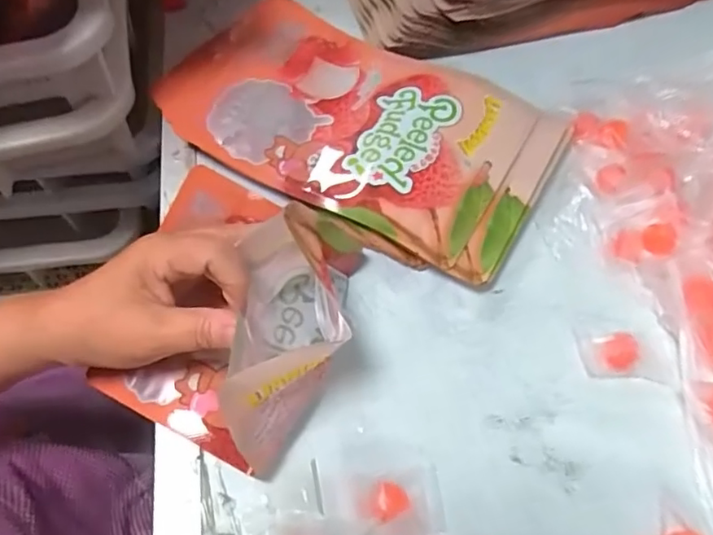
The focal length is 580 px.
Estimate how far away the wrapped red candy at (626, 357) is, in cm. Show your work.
Edges: (578, 353), (668, 361)
Actual span ~ 5.2 cm
Span in the image = sqrt((668 - 578)**2 + (361 - 353)**2) = 90 px
Depth = focal length * actual span / span in the image = 580 * 5.2 / 90 = 33.5 cm
